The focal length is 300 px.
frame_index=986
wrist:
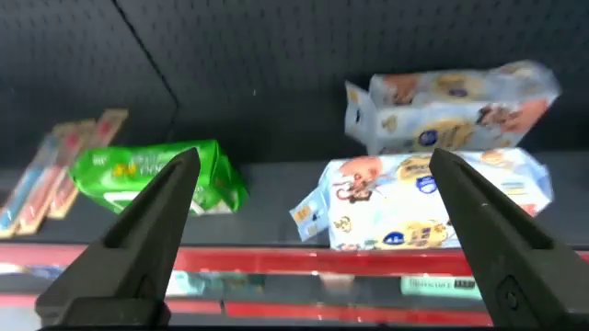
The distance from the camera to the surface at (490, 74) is 37.1 centimeters.
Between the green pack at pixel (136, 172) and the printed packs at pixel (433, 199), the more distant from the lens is the green pack.
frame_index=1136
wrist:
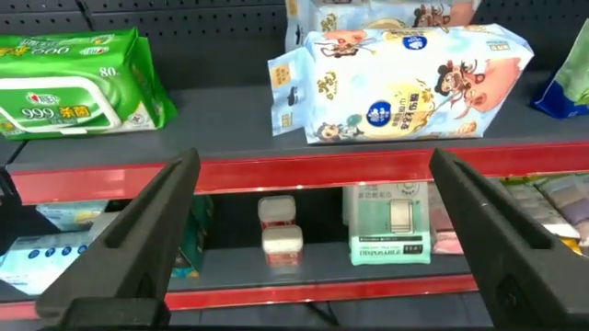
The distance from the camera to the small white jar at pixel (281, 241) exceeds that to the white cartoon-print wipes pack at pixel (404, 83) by 31.9 centimeters.
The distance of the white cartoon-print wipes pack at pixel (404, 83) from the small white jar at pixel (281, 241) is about 41.2 centimeters.
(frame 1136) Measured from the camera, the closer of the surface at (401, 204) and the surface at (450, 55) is the surface at (450, 55).
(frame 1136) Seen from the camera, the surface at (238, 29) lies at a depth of 49.7 centimeters.
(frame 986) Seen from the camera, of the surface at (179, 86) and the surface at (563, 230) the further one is the surface at (179, 86).
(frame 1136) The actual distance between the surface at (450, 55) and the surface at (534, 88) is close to 21.6 centimeters.
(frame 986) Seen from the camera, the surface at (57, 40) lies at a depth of 49.9 centimeters.
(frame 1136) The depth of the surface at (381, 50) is 27.5 centimeters.
